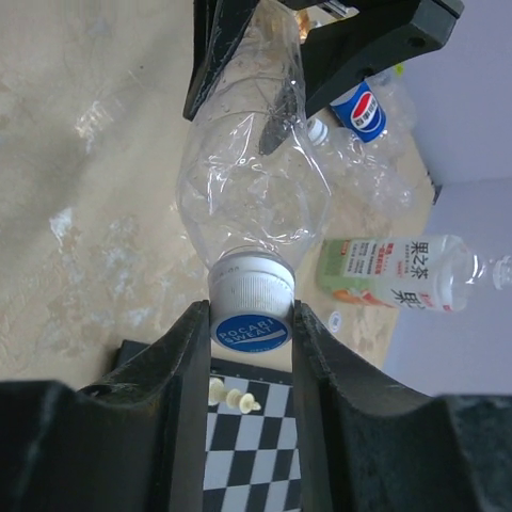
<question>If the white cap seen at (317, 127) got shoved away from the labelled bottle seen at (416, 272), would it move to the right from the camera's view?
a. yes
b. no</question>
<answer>b. no</answer>
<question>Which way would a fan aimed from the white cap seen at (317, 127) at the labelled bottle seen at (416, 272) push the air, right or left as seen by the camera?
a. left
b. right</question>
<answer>b. right</answer>
